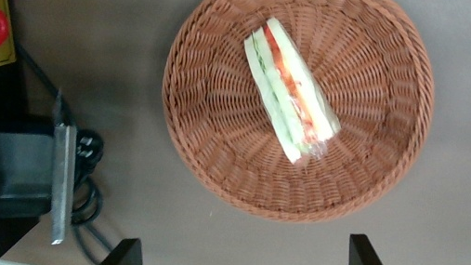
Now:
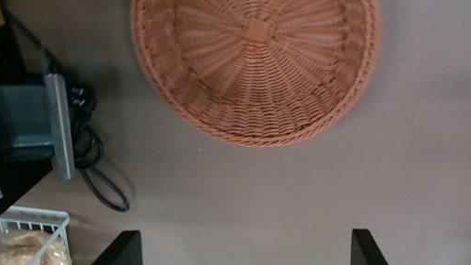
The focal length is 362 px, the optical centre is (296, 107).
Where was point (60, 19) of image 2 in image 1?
[79, 62]
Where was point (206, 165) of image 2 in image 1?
[215, 231]
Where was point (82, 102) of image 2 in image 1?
[89, 154]
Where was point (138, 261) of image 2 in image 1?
on the gripper
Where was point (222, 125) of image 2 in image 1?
[245, 194]
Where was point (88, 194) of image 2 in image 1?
[75, 251]
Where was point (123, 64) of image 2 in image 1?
[140, 115]
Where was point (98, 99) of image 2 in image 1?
[105, 150]
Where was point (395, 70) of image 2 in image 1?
[433, 149]
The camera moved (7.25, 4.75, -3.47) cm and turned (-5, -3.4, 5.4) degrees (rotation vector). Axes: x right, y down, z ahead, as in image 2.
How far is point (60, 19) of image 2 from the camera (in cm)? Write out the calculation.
In image 1: (79, 62)
Lens distortion: small
Corrected for the turn = (79, 62) rotated by (5, 3.4, -5.4) degrees = (100, 51)
Parallax in x = 100 - 60 = 40 px
Pixels from centre = 100 - 296 = -196 px
Depth = (focal length * move right - pixels from centre * move ahead) / parallax = (362 * 7.25 - (-196) * (-3.47)) / 40 = (2624.5 - 680.12) / 40 = 1944.38 / 40 = 48.6 cm
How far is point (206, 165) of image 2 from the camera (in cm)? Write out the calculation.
In image 1: (215, 231)
Lens distortion: small
Corrected for the turn = (215, 231) rotated by (5, 3.4, -5.4) degrees = (249, 201)
Parallax in x = 249 - 206 = 43 px
Pixels from centre = 249 - 296 = -47 px
Depth = (focal length * move right - pixels from centre * move ahead) / parallax = (362 * 7.25 - (-47) * (-3.47)) / 43 = (2624.5 - 163.09) / 43 = 2461.41 / 43 = 57.2 cm
